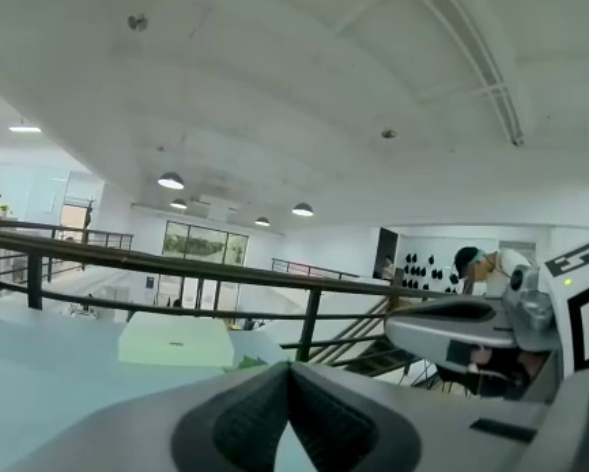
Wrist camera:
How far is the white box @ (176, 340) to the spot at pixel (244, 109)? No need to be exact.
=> The direct distance between the white box @ (176, 340) and the spot at pixel (244, 109) works out to 404 cm.
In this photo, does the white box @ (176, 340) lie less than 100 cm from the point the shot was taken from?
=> Yes
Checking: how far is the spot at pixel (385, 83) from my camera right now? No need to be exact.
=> In camera coordinates, the spot at pixel (385, 83) has a depth of 242 cm.
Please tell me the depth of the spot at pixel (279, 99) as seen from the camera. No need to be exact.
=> The spot at pixel (279, 99) is at a depth of 318 cm.
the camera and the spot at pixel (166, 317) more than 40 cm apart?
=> Yes
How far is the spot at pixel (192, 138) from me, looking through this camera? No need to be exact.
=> The spot at pixel (192, 138) appears at a camera distance of 432 cm.
